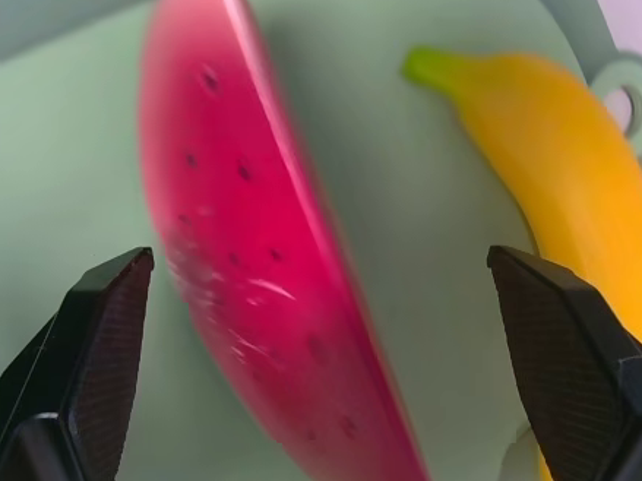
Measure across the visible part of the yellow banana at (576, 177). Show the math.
True size ~ 3.5 cm
Endpoints: (525, 216), (625, 141)
Size in pixels = sqrt((625 - 525)**2 + (216 - 141)**2) = 125 px
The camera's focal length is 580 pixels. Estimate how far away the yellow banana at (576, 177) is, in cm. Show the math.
Distance from the camera = focal length * true size / size in pixels = 580 * 3.5 / 125 = 16.2 cm
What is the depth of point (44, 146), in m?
0.141
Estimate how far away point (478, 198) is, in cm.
17.7
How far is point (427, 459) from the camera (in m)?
0.179
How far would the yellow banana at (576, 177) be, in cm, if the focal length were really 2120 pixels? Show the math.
Distance from the camera = focal length * true size / size in pixels = 2120 * 3.5 / 125 = 59.4 cm
